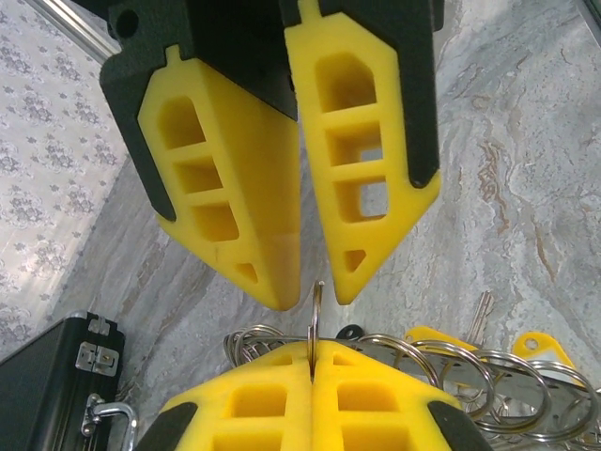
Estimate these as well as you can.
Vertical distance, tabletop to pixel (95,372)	32 mm
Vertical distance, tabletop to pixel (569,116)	0 mm
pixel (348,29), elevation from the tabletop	190 mm
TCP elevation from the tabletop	141 mm
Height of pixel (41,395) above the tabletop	65 mm
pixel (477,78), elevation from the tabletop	0 mm
